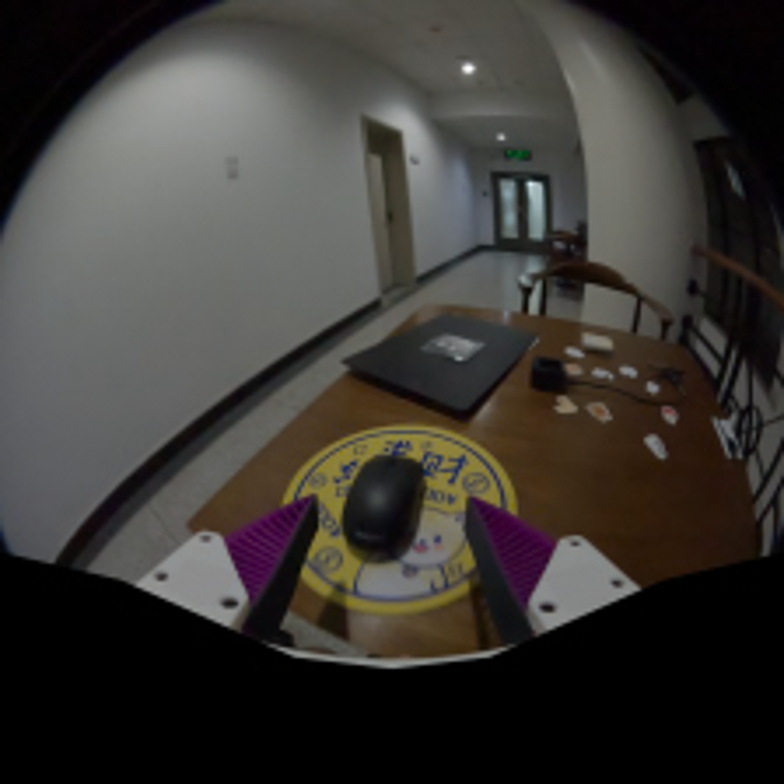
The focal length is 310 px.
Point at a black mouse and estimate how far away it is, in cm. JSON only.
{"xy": [383, 509], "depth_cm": 22.5}
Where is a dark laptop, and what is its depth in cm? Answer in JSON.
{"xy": [449, 362], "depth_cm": 47.7}
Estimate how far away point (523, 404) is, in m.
0.39
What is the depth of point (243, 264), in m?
1.59
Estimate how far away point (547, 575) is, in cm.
7.6
